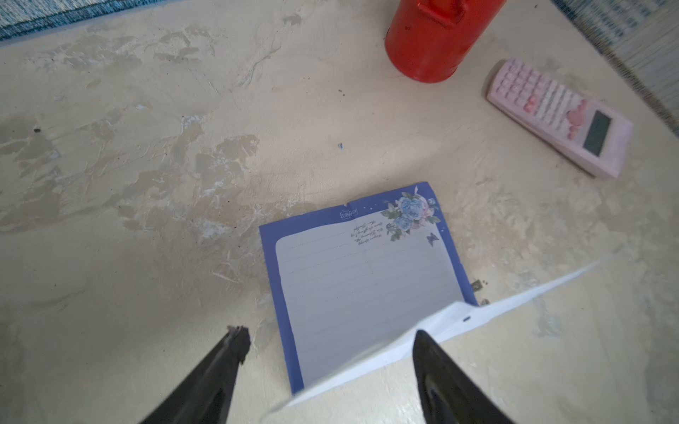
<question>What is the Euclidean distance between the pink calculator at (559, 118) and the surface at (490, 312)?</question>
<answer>21.4 centimeters</answer>
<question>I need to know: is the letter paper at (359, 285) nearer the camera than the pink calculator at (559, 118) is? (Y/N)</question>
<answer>Y</answer>
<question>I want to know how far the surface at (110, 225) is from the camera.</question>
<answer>18.5 centimeters</answer>
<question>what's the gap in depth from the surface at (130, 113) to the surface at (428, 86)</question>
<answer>4.8 centimeters</answer>
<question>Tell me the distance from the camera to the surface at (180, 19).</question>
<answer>24.4 centimeters</answer>
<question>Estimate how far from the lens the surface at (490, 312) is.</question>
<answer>20.3 centimeters</answer>
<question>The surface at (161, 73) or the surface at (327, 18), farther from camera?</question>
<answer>the surface at (327, 18)</answer>
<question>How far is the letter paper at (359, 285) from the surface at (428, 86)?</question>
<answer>21.2 centimeters</answer>
